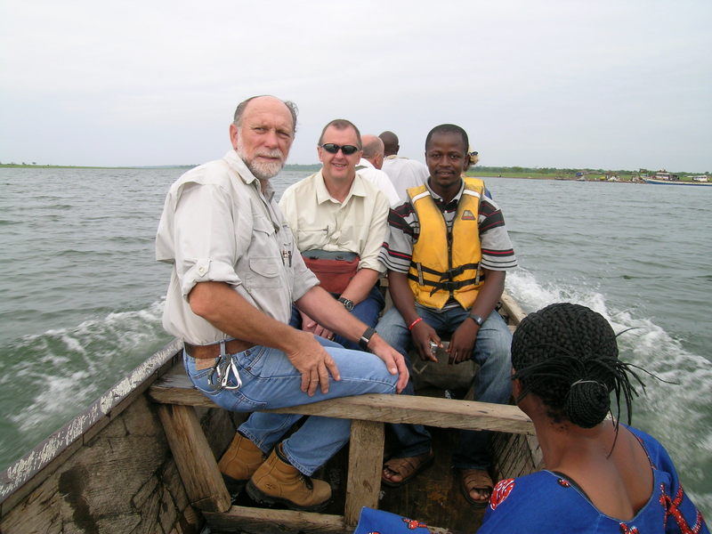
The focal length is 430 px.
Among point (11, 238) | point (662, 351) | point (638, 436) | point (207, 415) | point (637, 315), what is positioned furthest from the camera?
point (11, 238)

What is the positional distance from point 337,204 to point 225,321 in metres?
1.82

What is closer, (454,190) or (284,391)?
(284,391)

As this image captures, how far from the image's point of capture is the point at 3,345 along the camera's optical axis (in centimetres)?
608

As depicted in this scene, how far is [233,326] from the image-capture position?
5.54 ft

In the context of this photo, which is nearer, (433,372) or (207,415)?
(207,415)

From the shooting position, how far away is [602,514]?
3.48 ft

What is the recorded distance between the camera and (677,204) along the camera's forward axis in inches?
1330

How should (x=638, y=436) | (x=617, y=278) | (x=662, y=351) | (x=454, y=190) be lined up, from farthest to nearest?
(x=617, y=278) > (x=662, y=351) > (x=454, y=190) > (x=638, y=436)

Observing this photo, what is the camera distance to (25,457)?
58.1 inches

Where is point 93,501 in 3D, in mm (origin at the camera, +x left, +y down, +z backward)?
(1054, 940, -1725)

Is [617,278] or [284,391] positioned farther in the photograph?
[617,278]

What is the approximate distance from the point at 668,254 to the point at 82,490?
16514 mm

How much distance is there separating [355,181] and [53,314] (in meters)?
6.72

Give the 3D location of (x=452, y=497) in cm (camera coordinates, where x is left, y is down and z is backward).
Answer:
(-59, 141, -262)

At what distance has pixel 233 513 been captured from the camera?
7.47 feet

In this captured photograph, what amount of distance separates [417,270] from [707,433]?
14.0 feet

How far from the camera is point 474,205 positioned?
2.95m

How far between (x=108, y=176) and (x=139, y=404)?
85.9m

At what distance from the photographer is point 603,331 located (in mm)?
1230

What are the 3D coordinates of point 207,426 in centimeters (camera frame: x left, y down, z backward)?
(86, 93, -250)

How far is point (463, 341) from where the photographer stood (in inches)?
108

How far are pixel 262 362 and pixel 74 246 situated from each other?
13.2 m
